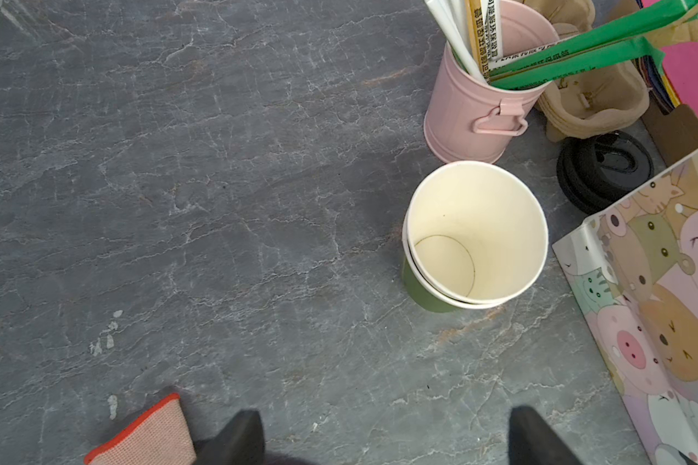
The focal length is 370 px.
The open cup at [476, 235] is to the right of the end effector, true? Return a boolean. true
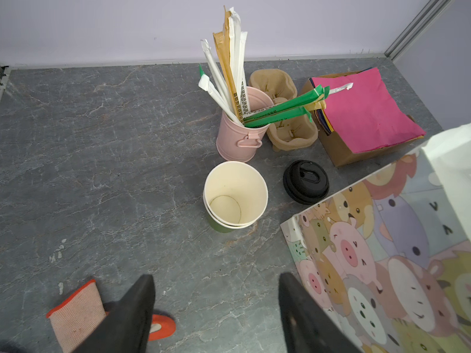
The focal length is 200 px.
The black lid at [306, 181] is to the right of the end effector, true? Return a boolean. true
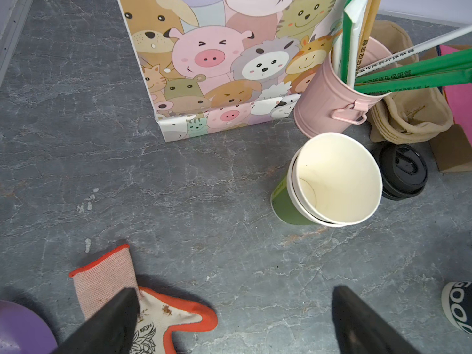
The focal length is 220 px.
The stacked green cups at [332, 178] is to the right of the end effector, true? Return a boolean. true
